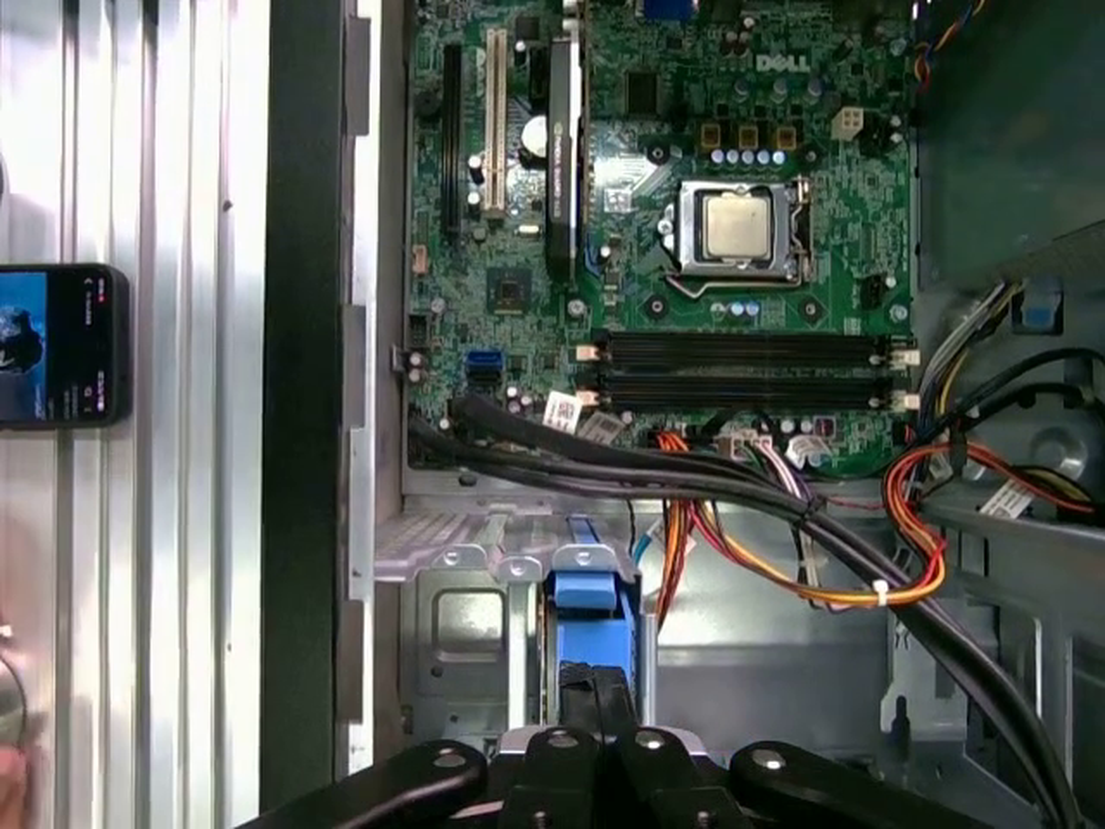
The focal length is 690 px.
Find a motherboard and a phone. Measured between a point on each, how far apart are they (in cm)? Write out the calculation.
Motherboard: at (662, 189), depth ≈ 33.2 cm
Phone: at (63, 311), depth ≈ 33.0 cm
Gap in the image plane ≈ 29.9 cm
Depth gap = 33.2 - 33.0 = 0.2 cm
Total distance = sqrt(gap in the image plane^2 + depth gap^2) = sqrt(29.9^2 + 0.2^2) = 29.9 cm
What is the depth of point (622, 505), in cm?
32.8
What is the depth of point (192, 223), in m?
0.345
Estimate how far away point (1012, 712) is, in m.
0.224
